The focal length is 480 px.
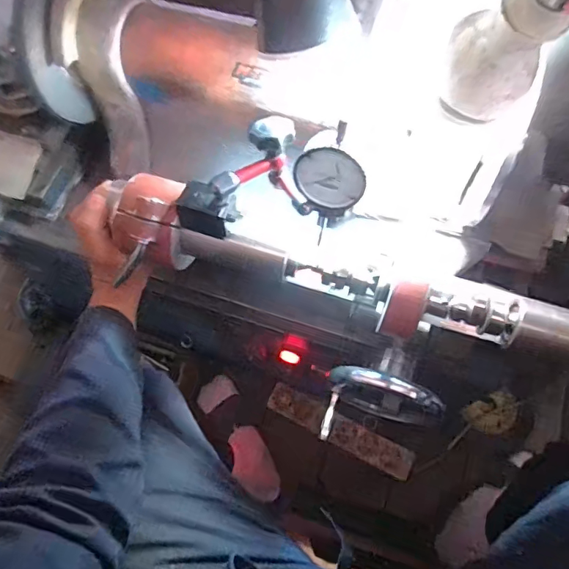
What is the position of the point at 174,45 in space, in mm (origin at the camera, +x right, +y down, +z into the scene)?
(-112, -243, 485)

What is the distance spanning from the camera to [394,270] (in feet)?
1.98

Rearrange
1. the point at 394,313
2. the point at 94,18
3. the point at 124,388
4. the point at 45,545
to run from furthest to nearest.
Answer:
1. the point at 94,18
2. the point at 124,388
3. the point at 394,313
4. the point at 45,545

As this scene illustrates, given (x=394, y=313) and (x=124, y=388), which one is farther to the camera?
(x=124, y=388)

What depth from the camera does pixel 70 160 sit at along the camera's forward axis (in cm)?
68.7

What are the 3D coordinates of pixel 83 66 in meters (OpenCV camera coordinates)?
(-0.222, -0.241, 0.525)

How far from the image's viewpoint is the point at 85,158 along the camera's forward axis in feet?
2.32

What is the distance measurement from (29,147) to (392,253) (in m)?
0.50

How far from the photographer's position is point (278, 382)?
0.91m

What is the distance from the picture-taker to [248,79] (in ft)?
1.58

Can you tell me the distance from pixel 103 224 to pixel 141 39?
20.3 cm

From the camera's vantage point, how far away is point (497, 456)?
2.857ft

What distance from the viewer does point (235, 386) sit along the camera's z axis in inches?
35.91

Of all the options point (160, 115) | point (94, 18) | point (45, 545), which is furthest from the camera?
point (160, 115)

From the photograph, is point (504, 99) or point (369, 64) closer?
point (504, 99)

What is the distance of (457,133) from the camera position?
1.675ft

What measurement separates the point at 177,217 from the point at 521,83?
0.29 m

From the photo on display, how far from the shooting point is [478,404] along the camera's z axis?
35.34 inches

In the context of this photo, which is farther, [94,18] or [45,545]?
[94,18]

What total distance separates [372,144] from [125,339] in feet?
1.11

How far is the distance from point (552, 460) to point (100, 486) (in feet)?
1.95

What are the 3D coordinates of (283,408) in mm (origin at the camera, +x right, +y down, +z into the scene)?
(-2, 240, 919)

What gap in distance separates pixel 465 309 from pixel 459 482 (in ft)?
1.97
